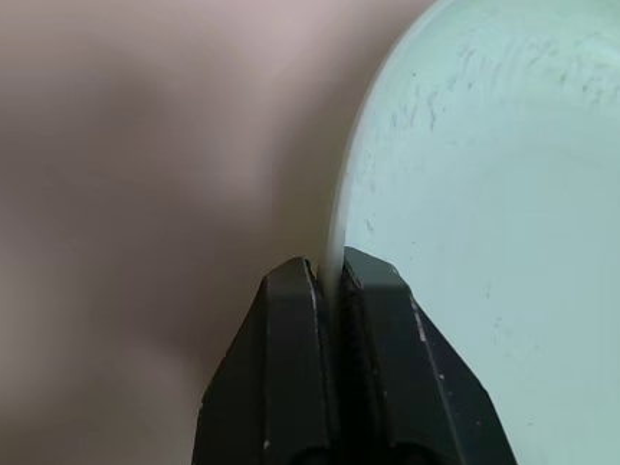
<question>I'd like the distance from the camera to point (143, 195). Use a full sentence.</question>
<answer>Relative to the camera, point (143, 195) sits at a depth of 10.9 cm.</answer>
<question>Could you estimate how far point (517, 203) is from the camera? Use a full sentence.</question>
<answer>From the viewpoint of this photo, point (517, 203) is 14.9 cm away.</answer>
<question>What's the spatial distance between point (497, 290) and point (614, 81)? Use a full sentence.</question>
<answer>The direct distance between point (497, 290) and point (614, 81) works out to 8.4 cm.</answer>
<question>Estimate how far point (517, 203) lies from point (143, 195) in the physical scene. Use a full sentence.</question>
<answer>As the crow flies, point (143, 195) to point (517, 203) is 9.4 cm.</answer>
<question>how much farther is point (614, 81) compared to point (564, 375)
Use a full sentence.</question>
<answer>The additional distance from the camera to point (614, 81), beyond point (564, 375), is 3.4 cm.</answer>
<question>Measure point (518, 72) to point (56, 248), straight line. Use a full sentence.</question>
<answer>The distance separating point (518, 72) and point (56, 248) is roughly 12.4 cm.</answer>
